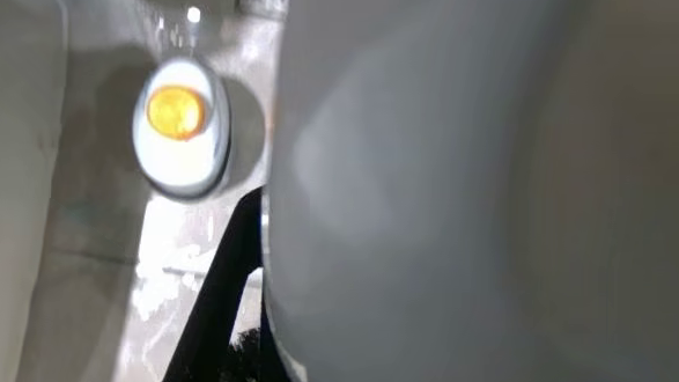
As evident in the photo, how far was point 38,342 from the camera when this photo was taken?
648 millimetres

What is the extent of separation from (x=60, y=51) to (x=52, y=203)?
13.4 cm

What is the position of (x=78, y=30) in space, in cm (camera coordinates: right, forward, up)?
(-23.4, 65.9, 14.3)

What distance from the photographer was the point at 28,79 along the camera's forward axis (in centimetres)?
59.5

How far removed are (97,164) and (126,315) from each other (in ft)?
0.45

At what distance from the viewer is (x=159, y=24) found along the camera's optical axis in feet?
2.19

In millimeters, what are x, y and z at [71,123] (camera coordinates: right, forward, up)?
(-241, 657, 61)

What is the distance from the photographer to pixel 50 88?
63.3 centimetres

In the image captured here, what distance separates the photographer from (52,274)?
65.1 cm

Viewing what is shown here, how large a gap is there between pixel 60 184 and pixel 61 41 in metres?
0.13

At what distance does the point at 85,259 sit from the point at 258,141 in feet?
0.62

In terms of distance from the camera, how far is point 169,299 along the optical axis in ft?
2.17

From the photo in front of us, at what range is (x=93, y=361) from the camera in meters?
0.65

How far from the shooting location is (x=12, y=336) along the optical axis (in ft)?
2.11

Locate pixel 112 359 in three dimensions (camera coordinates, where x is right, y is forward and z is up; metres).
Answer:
(-0.207, 0.655, -0.152)

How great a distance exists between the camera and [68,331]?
65.1 cm
